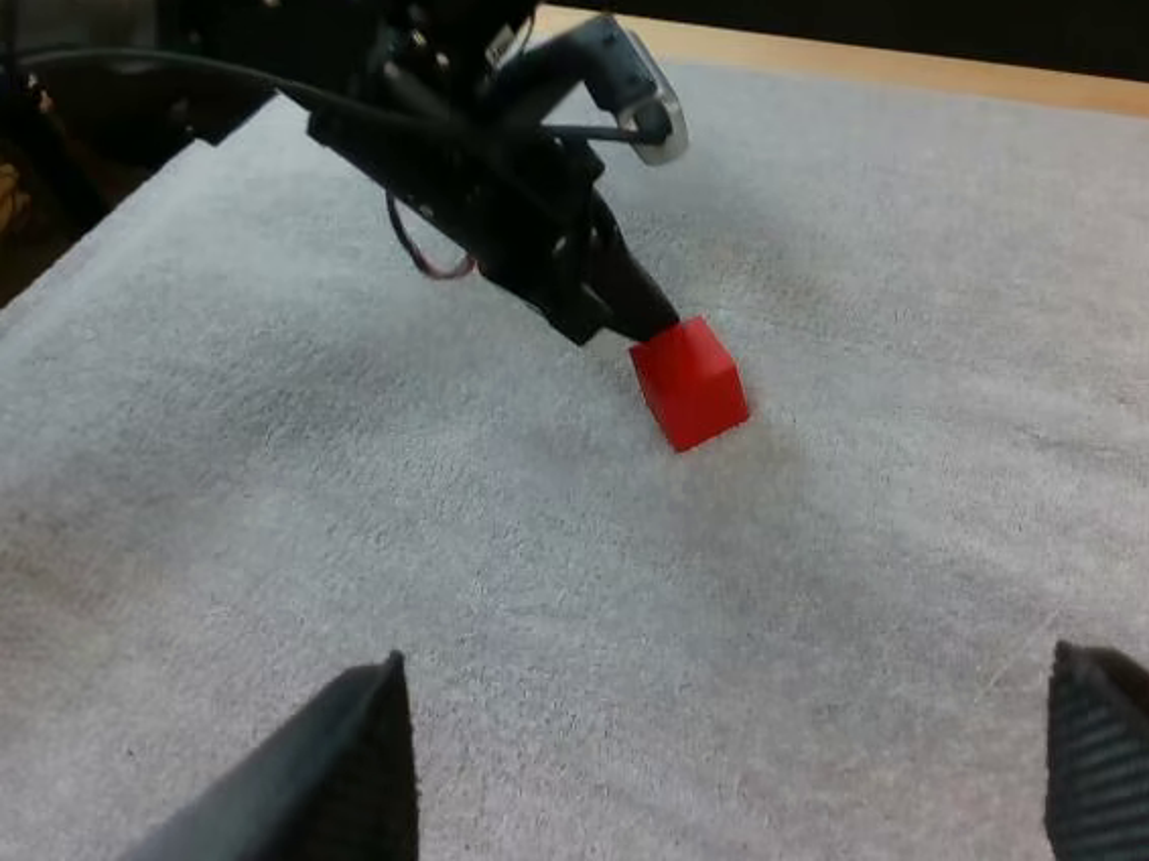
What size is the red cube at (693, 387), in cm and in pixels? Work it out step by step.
Real span ≈ 5.3 cm
Endpoints: (666, 332), (716, 434)
Span in the image = √((716 − 666)² + (434 − 332)²) = 114 px
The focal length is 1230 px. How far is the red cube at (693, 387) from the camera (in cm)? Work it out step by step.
Distance = focal length × real span ÷ span in the image = 1230 × 5.3 ÷ 114 = 57.2 cm
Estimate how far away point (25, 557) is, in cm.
62.2
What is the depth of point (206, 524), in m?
0.612
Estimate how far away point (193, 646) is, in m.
0.563
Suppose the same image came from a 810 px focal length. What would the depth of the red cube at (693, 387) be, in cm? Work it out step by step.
Distance = focal length × real span ÷ span in the image = 810 × 5.3 ÷ 114 = 37.7 cm
